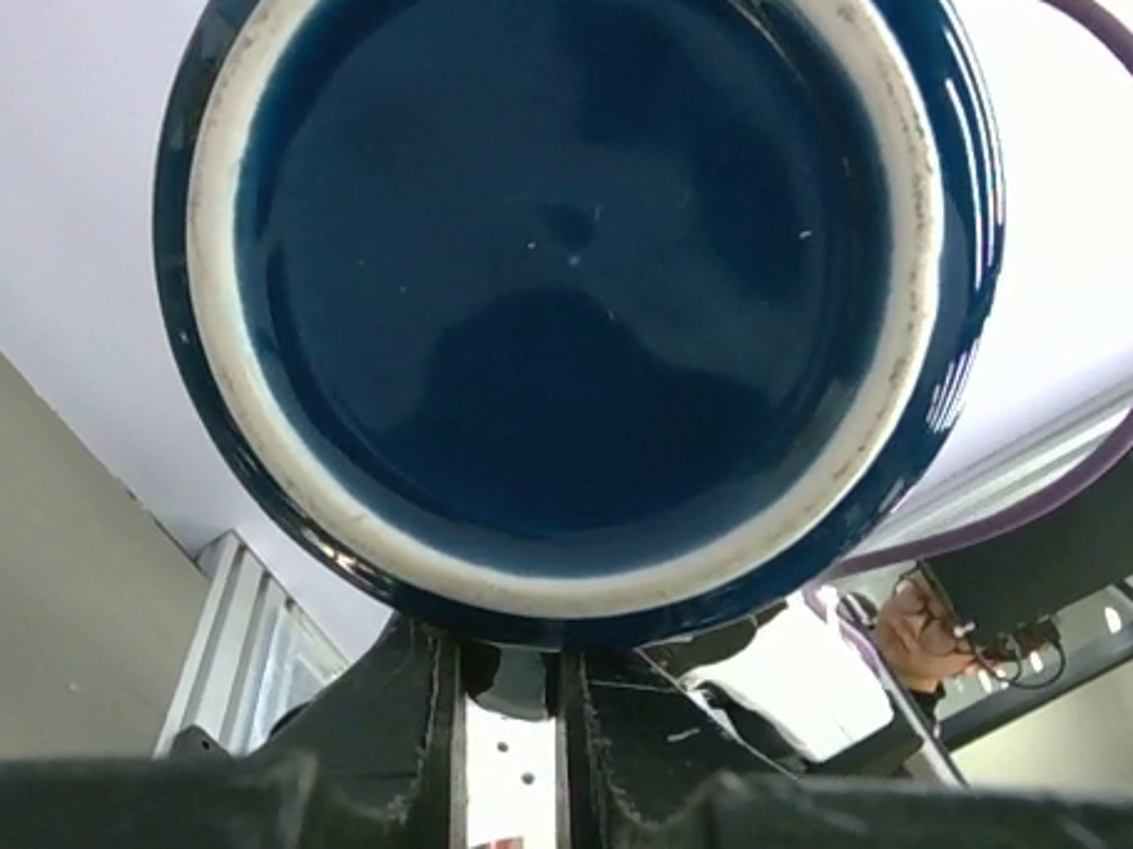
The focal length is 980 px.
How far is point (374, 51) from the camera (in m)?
0.092
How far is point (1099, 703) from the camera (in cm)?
398.4
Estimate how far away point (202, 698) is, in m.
0.602
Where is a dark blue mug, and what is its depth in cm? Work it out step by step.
Pixel: (578, 180)
Edge pixels: (158, 255), (997, 255)
Size in pixels = 997 − 158 = 839 px
Actual size ≈ 8.0 cm
Distance from the camera = focal length × actual size / size in pixels = 980 × 8.0 / 839 = 9.3 cm
